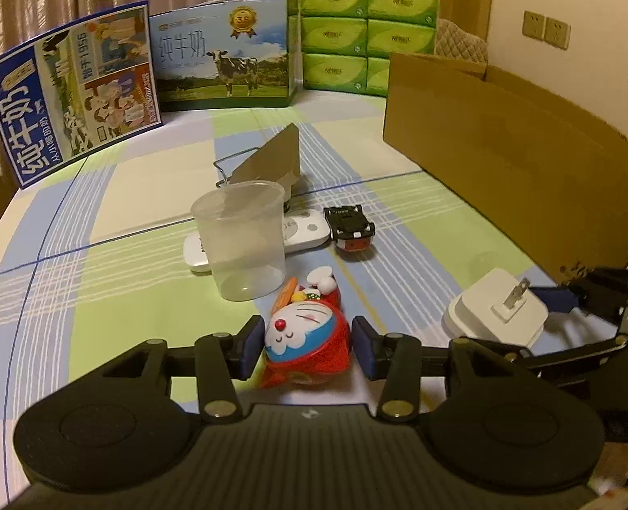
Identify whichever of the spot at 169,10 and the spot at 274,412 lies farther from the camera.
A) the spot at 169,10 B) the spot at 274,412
A
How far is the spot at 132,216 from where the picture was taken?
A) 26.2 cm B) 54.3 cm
A
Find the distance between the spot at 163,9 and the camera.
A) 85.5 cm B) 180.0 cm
A
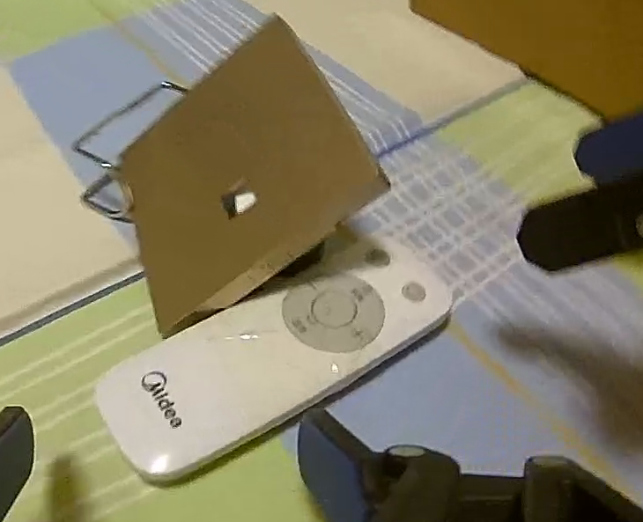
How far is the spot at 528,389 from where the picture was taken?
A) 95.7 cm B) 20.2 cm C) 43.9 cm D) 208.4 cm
B
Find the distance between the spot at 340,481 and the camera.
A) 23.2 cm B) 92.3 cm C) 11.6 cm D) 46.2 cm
C
